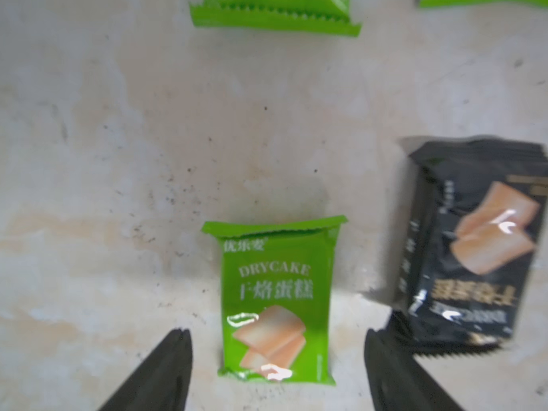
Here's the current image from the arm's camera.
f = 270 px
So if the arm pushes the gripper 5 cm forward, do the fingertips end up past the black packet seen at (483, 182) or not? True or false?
True

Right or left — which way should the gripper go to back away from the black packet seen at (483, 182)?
left

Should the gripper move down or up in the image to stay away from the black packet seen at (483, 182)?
down

